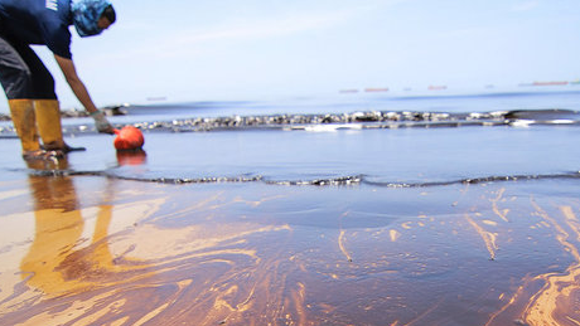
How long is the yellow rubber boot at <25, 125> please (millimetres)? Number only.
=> 373
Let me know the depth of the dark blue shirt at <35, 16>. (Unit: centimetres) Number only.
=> 269.9
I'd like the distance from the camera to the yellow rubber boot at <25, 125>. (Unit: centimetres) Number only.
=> 305.4
